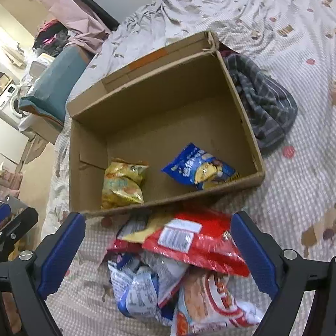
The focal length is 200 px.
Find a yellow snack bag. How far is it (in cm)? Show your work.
Pixel: (122, 184)
Edge pixels: (103, 183), (140, 187)
Size in the image = √((140 − 103)² + (187 − 183)²) = 37 px
True size ≈ 6.3 cm
Distance from the camera = focal length × true size ÷ size in the image = 200 × 6.3 ÷ 37 = 34.1 cm
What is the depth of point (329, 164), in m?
0.20
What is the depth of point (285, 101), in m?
0.28
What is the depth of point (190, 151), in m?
0.32
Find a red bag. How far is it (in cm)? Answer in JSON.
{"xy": [198, 246], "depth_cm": 17.6}
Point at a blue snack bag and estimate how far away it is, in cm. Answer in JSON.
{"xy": [200, 168], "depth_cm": 28.3}
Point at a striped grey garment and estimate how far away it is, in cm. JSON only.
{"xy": [263, 106], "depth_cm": 27.5}
